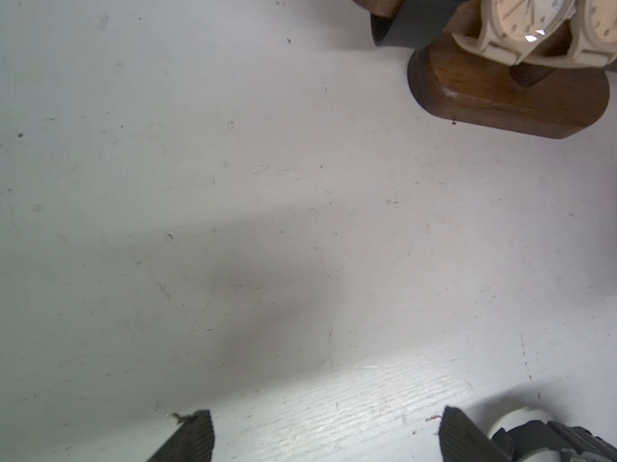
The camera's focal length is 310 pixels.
What translation of the gripper, in its own frame, lands the fingertips on the black watch at x=431, y=2?

right: 1.4 in / up: 4.4 in / forward: 2.7 in

